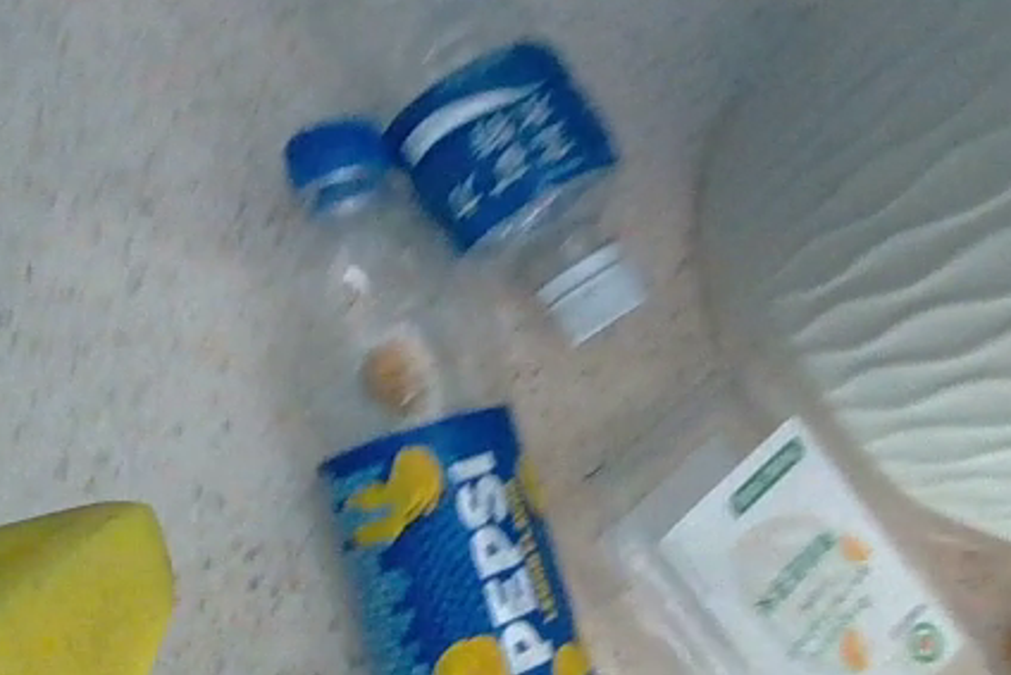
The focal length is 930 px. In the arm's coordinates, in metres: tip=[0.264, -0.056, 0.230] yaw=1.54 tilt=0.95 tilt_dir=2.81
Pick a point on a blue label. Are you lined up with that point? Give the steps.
Blue label: at (475, 652)
Spot straight below the gripper: (376, 592)
Offset right in the picture ≈ 0.023 m
Offset up in the picture ≈ -0.013 m
Picture right, in the arm's axes = (cos(yaw), sin(yaw)) = (cos(1.54), sin(1.54)) = (0.031, 1.000)
Picture up, in the arm's axes = (-sin(yaw), cos(yaw)) = (-1.000, 0.031)
Move = offset right × picture right + offset up × picture up = 0.023 × (0.031, 1.000) + (-0.013) × (-1.000, 0.031) = (0.014, 0.023) m
Goal = tip + move = (0.264, -0.056) + (0.014, 0.023) = (0.278, -0.033) m
Length of the move = √(0.014² + 0.023²) = 0.027 m
Lined up (within 0.02 m)? 0.027 ≥ 0.02, so no
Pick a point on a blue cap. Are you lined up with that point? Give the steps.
Blue cap: at (337, 158)
Spot straight below the gripper: (376, 592)
Offset right in the picture ≈ -0.025 m
Offset up in the picture ≈ 0.117 m
Picture right, in the arm's axes = (cos(yaw), sin(yaw)) = (cos(1.54), sin(1.54)) = (0.031, 1.000)
Picture up, in the arm's axes = (-sin(yaw), cos(yaw)) = (-1.000, 0.031)
Move = offset right × picture right + offset up × picture up = -0.025 × (0.031, 1.000) + 0.117 × (-1.000, 0.031) = (-0.118, -0.021) m
Goal = tip + move = (0.264, -0.056) + (-0.118, -0.021) = (0.146, -0.077) m
Length of the move = √((-0.118)² + (-0.021)²) = 0.120 m
Lined up (within 0.02 m)? 0.120 ≥ 0.02, so no
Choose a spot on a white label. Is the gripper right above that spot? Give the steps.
White label: at (783, 552)
Spot straight below the gripper: (376, 592)
Offset right in the picture ≈ 0.115 m
Offset up in the picture ≈ 0.014 m
Picture right, in the arm's axes = (cos(yaw), sin(yaw)) = (cos(1.54), sin(1.54)) = (0.031, 1.000)
Picture up, in the arm's axes = (-sin(yaw), cos(yaw)) = (-1.000, 0.031)
Move = offset right × picture right + offset up × picture up = 0.115 × (0.031, 1.000) + 0.014 × (-1.000, 0.031) = (-0.010, 0.115) m
Goal = tip + move = (0.264, -0.056) + (-0.010, 0.115) = (0.254, 0.059) m
Length of the move = √((-0.010)² + 0.115²) = 0.115 m
Lined up (within 0.02 m)? 0.115 ≥ 0.02, so no
